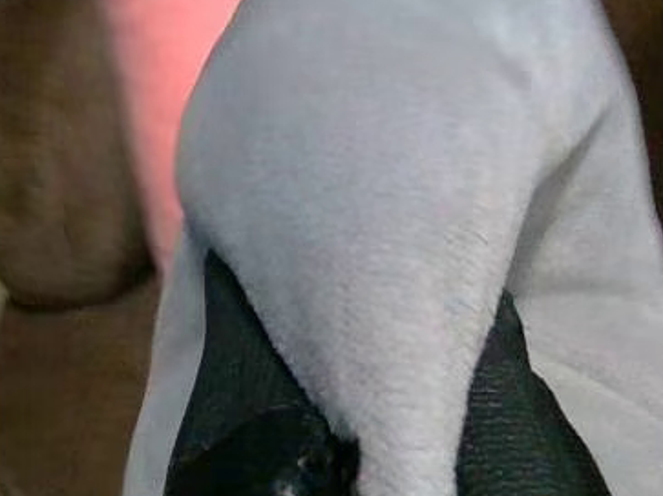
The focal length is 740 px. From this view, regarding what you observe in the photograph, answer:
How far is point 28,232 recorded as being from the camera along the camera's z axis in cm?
60.3

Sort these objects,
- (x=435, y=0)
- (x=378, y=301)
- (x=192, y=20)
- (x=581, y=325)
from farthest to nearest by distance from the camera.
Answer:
(x=192, y=20)
(x=581, y=325)
(x=435, y=0)
(x=378, y=301)

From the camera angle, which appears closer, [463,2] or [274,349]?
[274,349]

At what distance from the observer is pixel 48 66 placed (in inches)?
23.10

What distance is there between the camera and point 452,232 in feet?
0.208

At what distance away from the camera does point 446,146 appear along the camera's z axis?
0.068m

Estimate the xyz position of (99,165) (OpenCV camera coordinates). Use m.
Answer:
(-0.194, -0.070, 0.612)

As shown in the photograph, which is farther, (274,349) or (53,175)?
(53,175)

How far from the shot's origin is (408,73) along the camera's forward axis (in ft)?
0.249

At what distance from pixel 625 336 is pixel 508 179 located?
0.069 meters

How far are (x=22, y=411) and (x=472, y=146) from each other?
614 mm

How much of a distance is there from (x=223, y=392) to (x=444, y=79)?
3.9cm

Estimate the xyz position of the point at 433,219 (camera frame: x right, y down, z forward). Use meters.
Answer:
(0.009, -0.002, 0.064)

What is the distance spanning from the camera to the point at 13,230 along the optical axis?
1.967 feet

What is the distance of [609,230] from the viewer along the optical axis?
0.132 meters

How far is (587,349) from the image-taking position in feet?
0.401

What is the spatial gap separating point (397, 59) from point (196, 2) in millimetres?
533

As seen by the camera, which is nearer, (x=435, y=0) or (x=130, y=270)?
(x=435, y=0)

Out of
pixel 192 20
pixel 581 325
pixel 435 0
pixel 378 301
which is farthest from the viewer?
pixel 192 20

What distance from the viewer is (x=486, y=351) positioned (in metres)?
0.062

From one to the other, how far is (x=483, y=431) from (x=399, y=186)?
0.070 ft

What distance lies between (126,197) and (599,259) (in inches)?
21.94

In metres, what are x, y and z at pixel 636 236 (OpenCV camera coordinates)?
(0.055, -0.002, 0.137)
